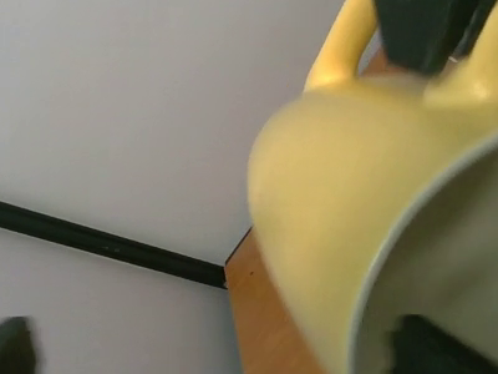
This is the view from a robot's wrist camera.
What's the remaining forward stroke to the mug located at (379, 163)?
11mm
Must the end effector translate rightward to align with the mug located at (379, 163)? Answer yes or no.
Yes
